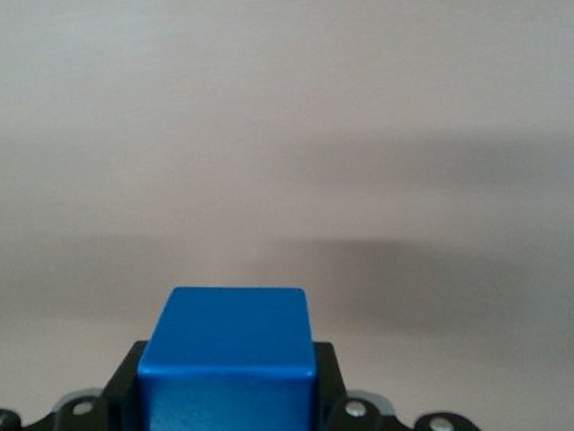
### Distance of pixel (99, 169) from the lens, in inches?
11.8 in

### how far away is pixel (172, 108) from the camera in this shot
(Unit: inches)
11.2 in

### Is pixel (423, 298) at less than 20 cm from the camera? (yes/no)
no

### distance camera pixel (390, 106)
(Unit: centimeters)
27.8 cm

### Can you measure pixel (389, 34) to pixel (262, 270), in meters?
0.164 m

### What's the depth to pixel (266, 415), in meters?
0.139 m

